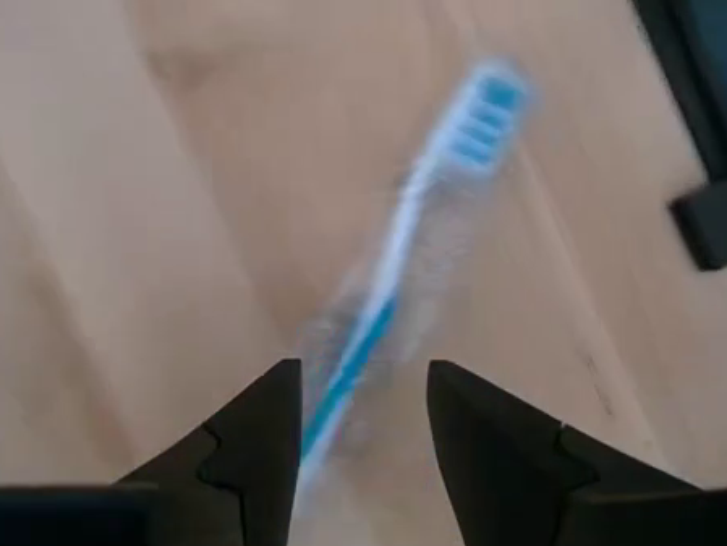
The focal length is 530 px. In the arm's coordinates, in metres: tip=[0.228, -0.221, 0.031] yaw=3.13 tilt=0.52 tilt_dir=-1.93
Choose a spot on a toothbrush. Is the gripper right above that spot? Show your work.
Toothbrush: at (471, 136)
Going straight down, the gripper lands at: (332, 382)
Error right in the picture ≈ 0.042 m
Error up in the picture ≈ 0.072 m
Picture right, in the arm's axes = (cos(yaw), sin(yaw)) = (cos(3.13), sin(3.13)) = (-1.000, 0.012)
Picture up, in the arm's axes = (-sin(yaw), cos(yaw)) = (-0.012, -1.000)
Move = error right × picture right + error up × picture up = 0.042 × (-1.000, 0.012) + 0.072 × (-0.012, -1.000) = (-0.043, -0.071) m
Target = tip + move = (0.228, -0.221) + (-0.043, -0.071) = (0.185, -0.292) m
Distance to move = √((-0.043)² + (-0.071)²) = 0.083 m
Lined up (within 0.02 m)? 0.083 ≥ 0.02, so no
